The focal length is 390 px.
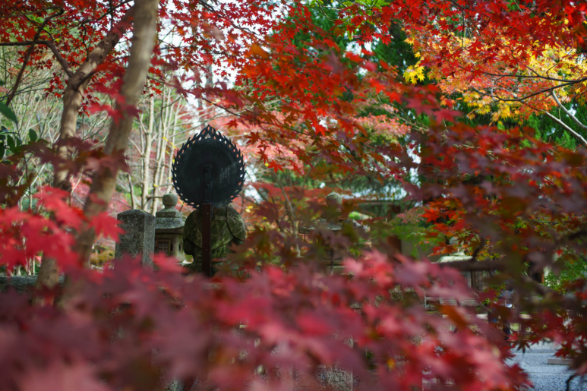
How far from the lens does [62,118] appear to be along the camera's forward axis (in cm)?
215

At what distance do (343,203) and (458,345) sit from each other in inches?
43.7

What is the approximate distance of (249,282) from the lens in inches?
55.1

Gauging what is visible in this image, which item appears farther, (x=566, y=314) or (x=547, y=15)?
(x=547, y=15)

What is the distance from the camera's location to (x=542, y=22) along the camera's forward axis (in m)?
4.42

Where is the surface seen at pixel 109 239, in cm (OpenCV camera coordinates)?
(-500, 120, 1070)

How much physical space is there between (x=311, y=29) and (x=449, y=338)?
4.16 meters

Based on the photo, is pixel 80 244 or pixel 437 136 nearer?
pixel 80 244

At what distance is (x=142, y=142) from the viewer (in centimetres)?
973

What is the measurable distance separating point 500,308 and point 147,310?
165 cm

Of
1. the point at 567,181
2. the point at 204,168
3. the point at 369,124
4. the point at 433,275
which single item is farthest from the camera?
the point at 369,124

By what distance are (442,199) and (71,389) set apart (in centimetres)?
305

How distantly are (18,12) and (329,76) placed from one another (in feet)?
9.78

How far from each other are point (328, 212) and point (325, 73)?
1.65 metres

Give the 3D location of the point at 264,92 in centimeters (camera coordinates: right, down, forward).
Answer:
(-47, -168, 638)

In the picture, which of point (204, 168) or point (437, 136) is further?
point (204, 168)

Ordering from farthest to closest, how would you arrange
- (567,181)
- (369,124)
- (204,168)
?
(369,124)
(204,168)
(567,181)

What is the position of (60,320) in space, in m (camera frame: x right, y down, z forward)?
(-0.65, 0.35, 1.10)

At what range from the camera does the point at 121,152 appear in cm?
178

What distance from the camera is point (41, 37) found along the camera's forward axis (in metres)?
5.93

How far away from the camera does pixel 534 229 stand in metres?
2.97

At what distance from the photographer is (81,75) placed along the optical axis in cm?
221

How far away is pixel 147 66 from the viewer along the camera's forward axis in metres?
1.89
